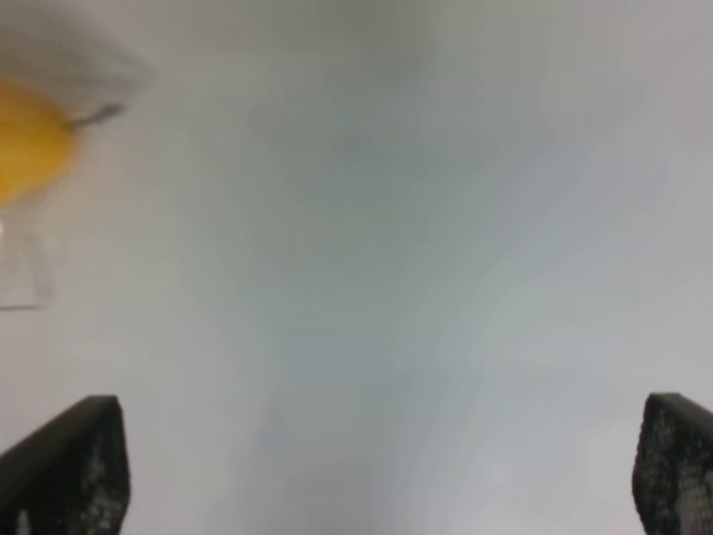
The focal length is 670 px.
Estimate the sideways and vertical offset of the blurred yellow fruit at (x=30, y=151) from the gripper's line of sight. No need to be exact. Reply in plain English.
=> 13cm to the left and 2cm up in the tool frame.
Ignoring left-right and up-down, how far ahead of the fingers along the tool axis is the blurred yellow fruit at (x=30, y=151)? No need to be exact. Reply in plain English.
=> 17cm from the fingertips.
